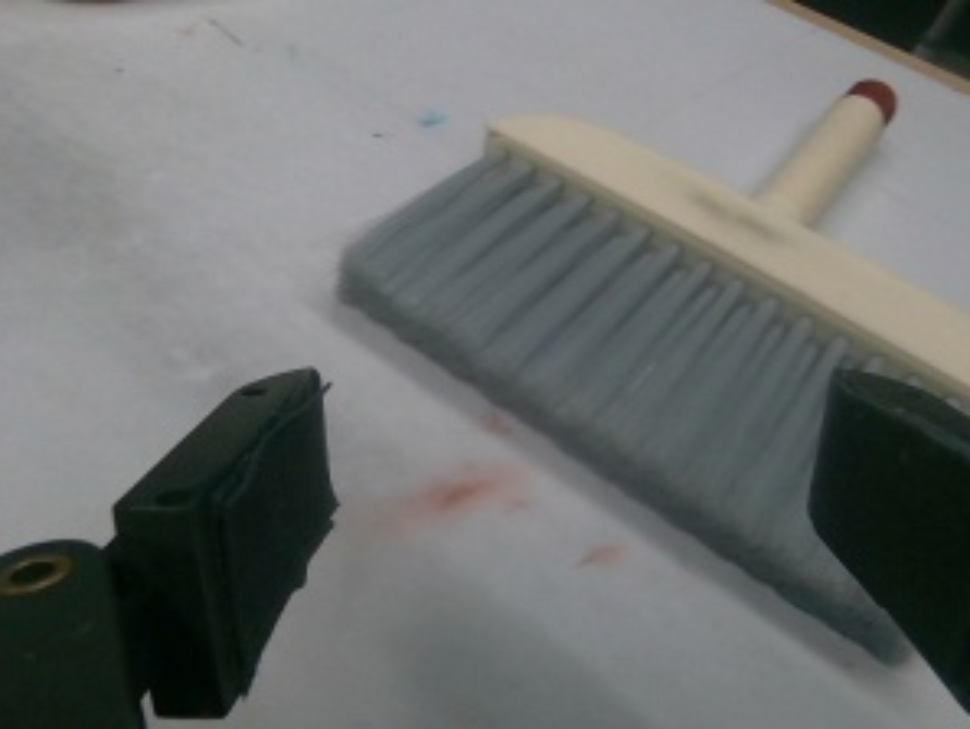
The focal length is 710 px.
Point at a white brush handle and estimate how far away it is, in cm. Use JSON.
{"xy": [801, 187], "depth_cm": 23.0}
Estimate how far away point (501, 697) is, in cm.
12.3
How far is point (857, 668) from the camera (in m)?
0.14
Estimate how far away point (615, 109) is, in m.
0.28
